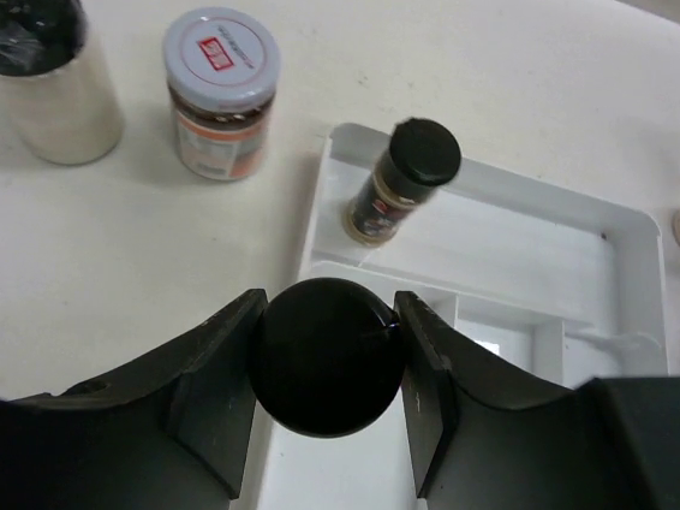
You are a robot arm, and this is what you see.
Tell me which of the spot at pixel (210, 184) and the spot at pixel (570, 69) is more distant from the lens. the spot at pixel (570, 69)
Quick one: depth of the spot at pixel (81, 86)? approx. 249 millimeters
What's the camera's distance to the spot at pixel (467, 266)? approx. 351 millimeters
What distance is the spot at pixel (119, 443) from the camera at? approx. 56 millimeters
